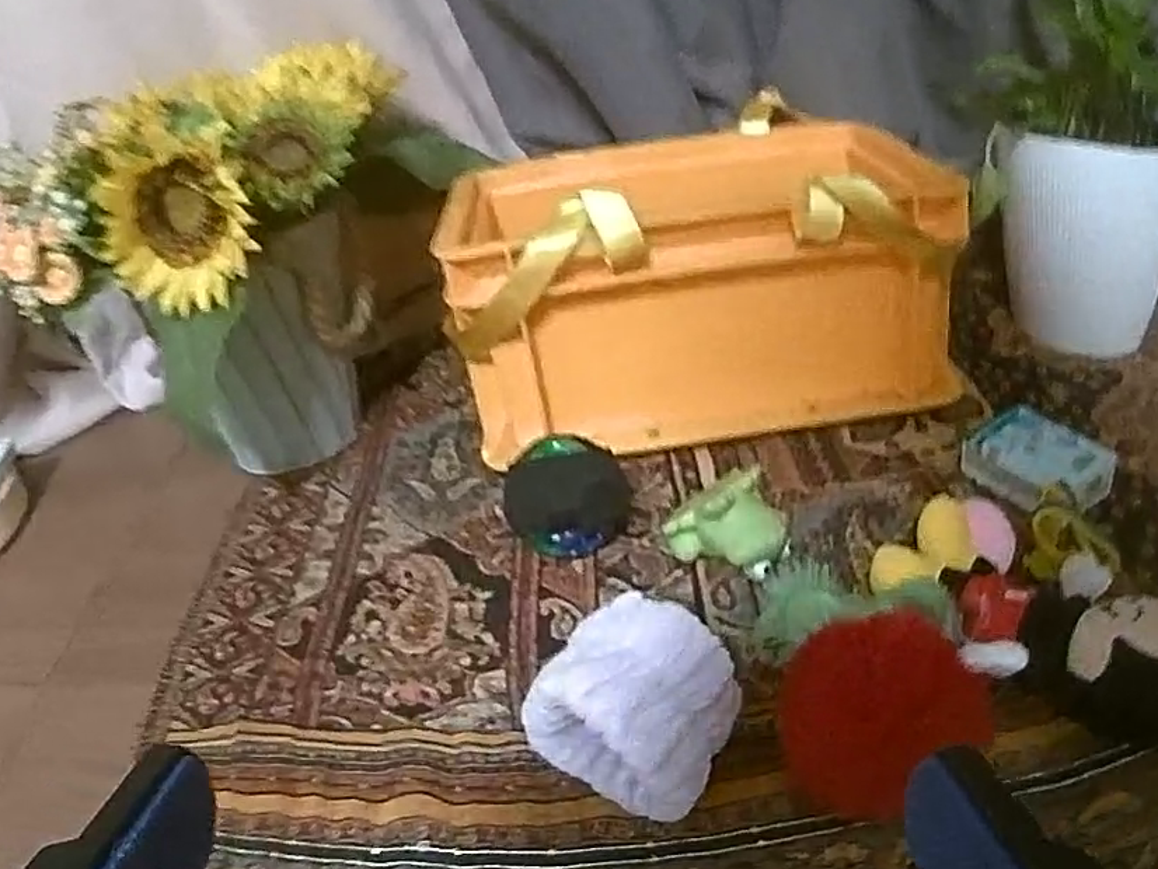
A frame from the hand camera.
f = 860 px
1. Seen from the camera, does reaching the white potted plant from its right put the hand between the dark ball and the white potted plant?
no
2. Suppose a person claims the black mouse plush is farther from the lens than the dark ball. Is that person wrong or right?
wrong
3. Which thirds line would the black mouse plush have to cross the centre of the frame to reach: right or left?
left
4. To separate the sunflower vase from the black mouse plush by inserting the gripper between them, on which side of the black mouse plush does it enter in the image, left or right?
left
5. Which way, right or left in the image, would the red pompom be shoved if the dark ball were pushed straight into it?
right
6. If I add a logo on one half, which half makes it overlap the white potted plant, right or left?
right
